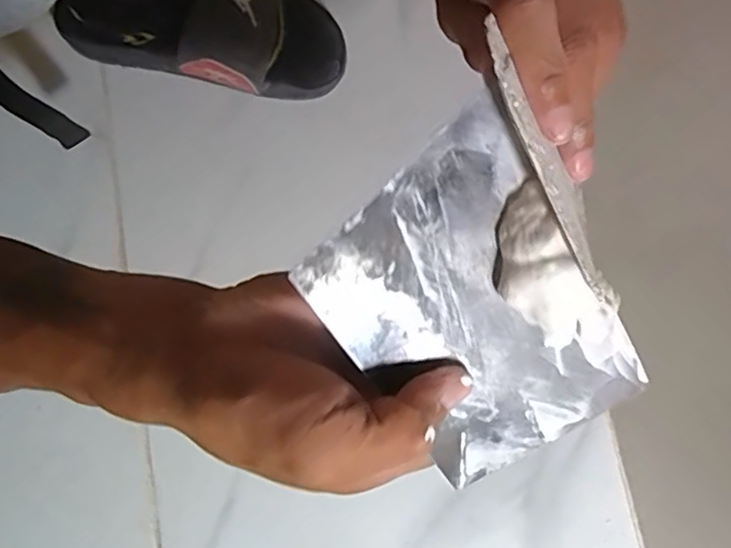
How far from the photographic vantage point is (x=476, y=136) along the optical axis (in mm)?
209

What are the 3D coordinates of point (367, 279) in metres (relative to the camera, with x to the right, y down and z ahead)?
(0.001, 0.002, 0.216)

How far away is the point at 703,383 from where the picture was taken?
15.38 inches

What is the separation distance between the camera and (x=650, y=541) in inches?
20.30

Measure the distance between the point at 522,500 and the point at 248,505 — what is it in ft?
0.75

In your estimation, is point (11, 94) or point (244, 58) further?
point (244, 58)

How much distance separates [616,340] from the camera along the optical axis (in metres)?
0.25

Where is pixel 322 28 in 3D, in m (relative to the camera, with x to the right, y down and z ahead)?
(-0.039, -0.224, 0.574)

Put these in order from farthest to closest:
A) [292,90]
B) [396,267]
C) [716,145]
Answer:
[292,90]
[716,145]
[396,267]

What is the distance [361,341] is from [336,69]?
40.3cm

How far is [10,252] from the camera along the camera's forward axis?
323mm

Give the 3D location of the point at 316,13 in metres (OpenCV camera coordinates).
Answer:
(-0.045, -0.240, 0.578)

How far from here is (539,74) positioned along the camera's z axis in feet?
0.72

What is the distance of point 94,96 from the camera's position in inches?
23.08

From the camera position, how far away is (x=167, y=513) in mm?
519

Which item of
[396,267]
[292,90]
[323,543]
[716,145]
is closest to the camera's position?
[396,267]

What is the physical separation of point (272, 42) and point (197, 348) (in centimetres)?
38.9

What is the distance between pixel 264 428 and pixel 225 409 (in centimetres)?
1.6

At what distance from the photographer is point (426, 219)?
0.21m

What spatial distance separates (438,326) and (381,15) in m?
0.45

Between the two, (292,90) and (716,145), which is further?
(292,90)

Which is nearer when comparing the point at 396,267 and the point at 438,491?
the point at 396,267

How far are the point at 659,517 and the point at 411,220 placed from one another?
1.351ft
